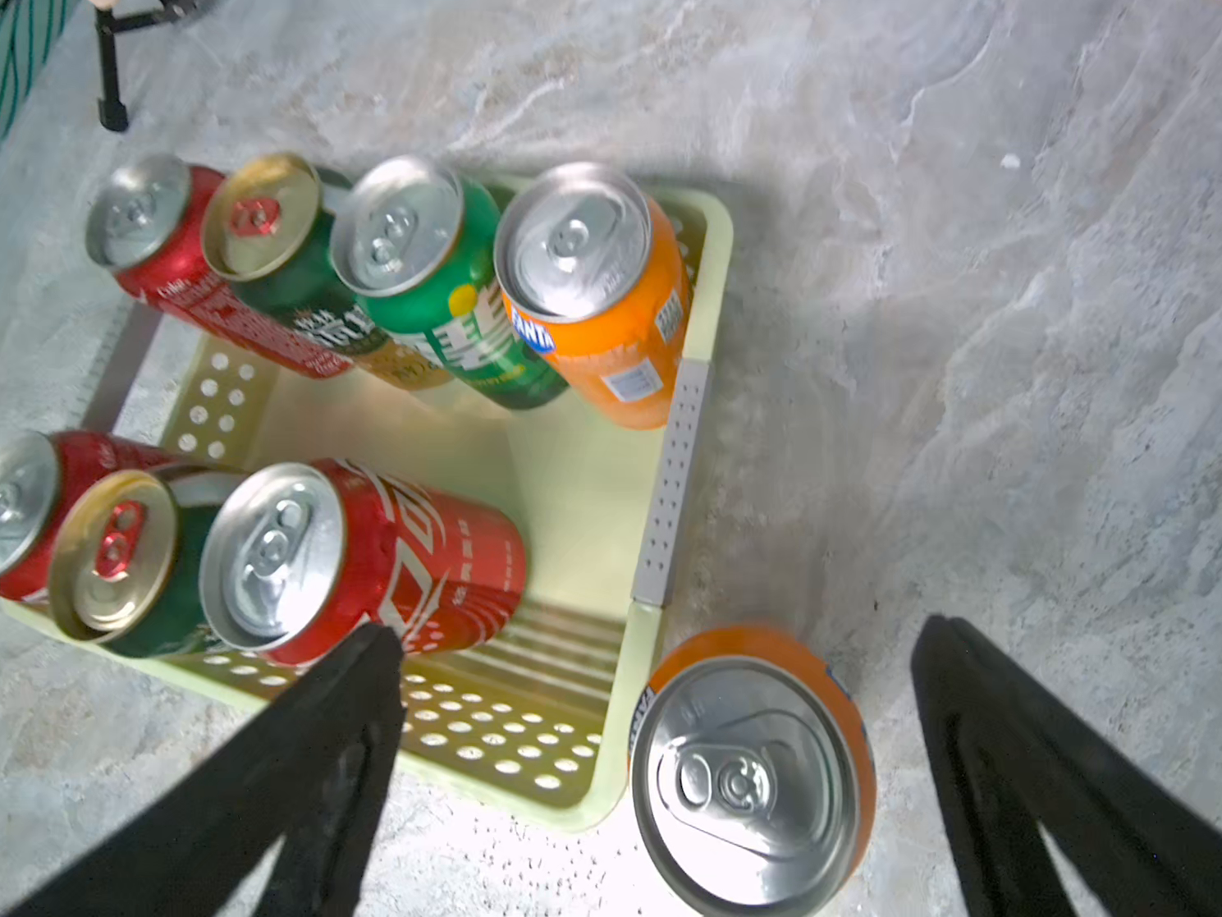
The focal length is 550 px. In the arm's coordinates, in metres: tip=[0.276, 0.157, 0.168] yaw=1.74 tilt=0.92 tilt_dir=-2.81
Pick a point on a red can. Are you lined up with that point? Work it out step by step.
Red can: pixel (361, 562)
Spot straight below the gripper: (701, 719)
Error right in the picture ≈ -0.110 m
Error up in the picture ≈ 0.042 m
Picture right, in the arm's axes = (cos(yaw), sin(yaw)) = (cos(1.74), sin(1.74)) = (-0.168, 0.986)
Picture up, in the arm's axes = (-sin(yaw), cos(yaw)) = (-0.986, -0.168)
Move = error right · picture right + error up · picture up = -0.110 · (-0.168, 0.986) + 0.042 · (-0.986, -0.168) = (-0.023, -0.116) m
New position = tip + move = (0.276, 0.157) + (-0.023, -0.116) = (0.253, 0.041) m
Length of the move = √((-0.023)² + (-0.116)²) = 0.118 m
Lined up (within 0.02 m)? 0.118 ≥ 0.02, so no
